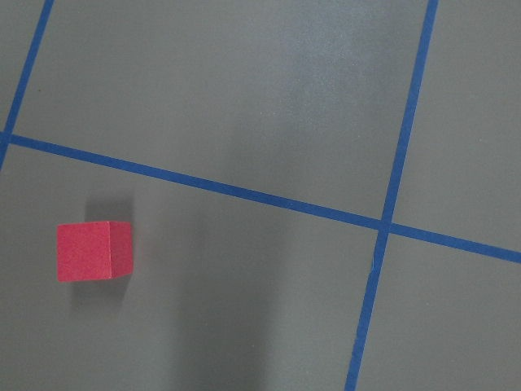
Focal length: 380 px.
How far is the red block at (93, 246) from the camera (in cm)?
33.3
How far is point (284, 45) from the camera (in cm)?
39.0
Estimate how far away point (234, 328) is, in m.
0.365
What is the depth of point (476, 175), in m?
0.366
